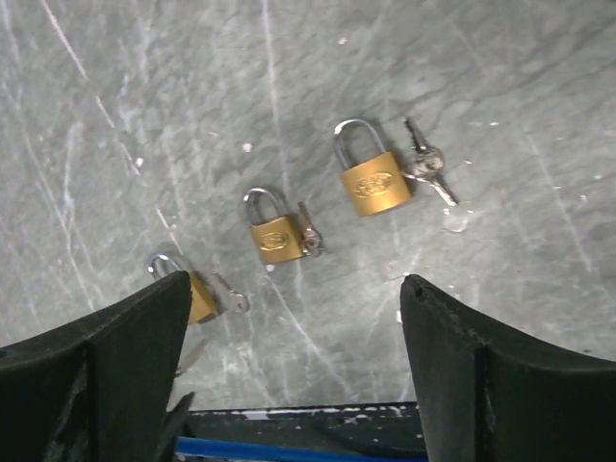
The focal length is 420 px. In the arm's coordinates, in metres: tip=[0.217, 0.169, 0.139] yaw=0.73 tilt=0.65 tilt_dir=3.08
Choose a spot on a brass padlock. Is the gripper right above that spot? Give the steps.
Brass padlock: pixel (204, 307)
Going straight down, the gripper lands at: (400, 186)
Offset right in the picture ~ -0.161 m
Offset up in the picture ~ -0.132 m
Picture right, in the arm's axes = (cos(yaw), sin(yaw)) = (cos(0.73), sin(0.73)) = (0.745, 0.667)
Picture up, in the arm's axes = (-sin(yaw), cos(yaw)) = (-0.667, 0.745)
Move = offset right * picture right + offset up * picture up = -0.161 * (0.745, 0.667) + (-0.132) * (-0.667, 0.745) = (-0.032, -0.206) m
Target = tip + move = (0.217, 0.169) + (-0.032, -0.206) = (0.185, -0.037) m
Length of the move = sqrt((-0.032)**2 + (-0.206)**2) = 0.208 m
Lined up (within 0.02 m)? 0.208 >= 0.02, so no
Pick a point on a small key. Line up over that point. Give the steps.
Small key: pixel (238, 298)
Going straight down, the gripper lands at: (400, 186)
Offset right in the picture ~ -0.134 m
Offset up in the picture ~ -0.123 m
Picture right, in the arm's axes = (cos(yaw), sin(yaw)) = (cos(0.73), sin(0.73)) = (0.745, 0.667)
Picture up, in the arm's axes = (-sin(yaw), cos(yaw)) = (-0.667, 0.745)
Move = offset right * picture right + offset up * picture up = -0.134 * (0.745, 0.667) + (-0.123) * (-0.667, 0.745) = (-0.018, -0.181) m
Target = tip + move = (0.217, 0.169) + (-0.018, -0.181) = (0.199, -0.012) m
Length of the move = sqrt((-0.018)**2 + (-0.181)**2) = 0.182 m
Lined up to begin with (within 0.02 m)? 0.182 >= 0.02, so no
